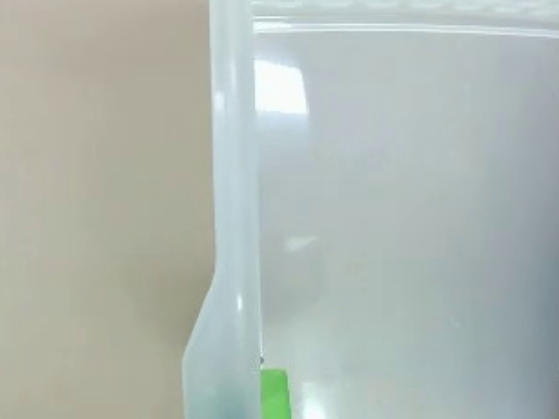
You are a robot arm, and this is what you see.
What distance separates the point at x=84, y=66 from the camera?
a) 53.0 cm
b) 13.9 cm
c) 7.1 cm
d) 27.1 cm
d
Give me the range from the camera to the point at x=292, y=166.
a) 35.2 cm
b) 19.2 cm
b
From where the camera is, is the point at x=274, y=239 the more distant one compared to the point at x=223, y=328?
a) No
b) Yes
b
What's the depth of the point at x=146, y=336 in this frame?
a) 16.1 cm
b) 48.6 cm
c) 28.0 cm
d) 84.4 cm
c
Range to the point at x=82, y=137?
a) 27.5 cm
b) 45.2 cm
a
camera to the point at x=288, y=261 distance pls
a) 19.6 cm
b) 199.0 cm
c) 42.4 cm
d) 91.9 cm
a
